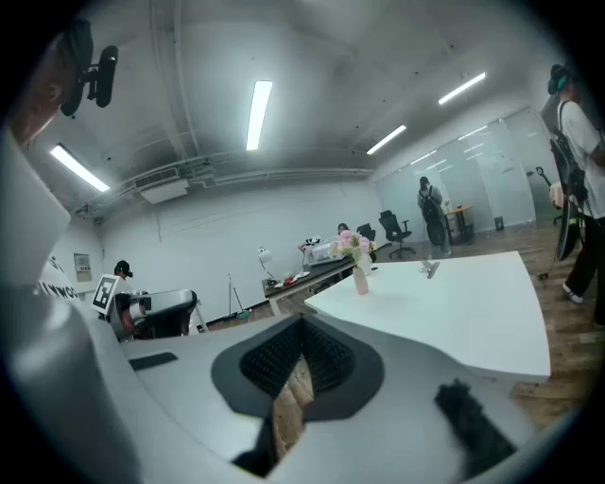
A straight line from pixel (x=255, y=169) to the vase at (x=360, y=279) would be 3.44 m long.
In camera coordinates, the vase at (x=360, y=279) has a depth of 0.60 m.
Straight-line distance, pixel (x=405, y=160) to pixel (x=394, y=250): 2.76 m.
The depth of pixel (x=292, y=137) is 3.16 m.
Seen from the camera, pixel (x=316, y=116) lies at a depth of 2.64 m.
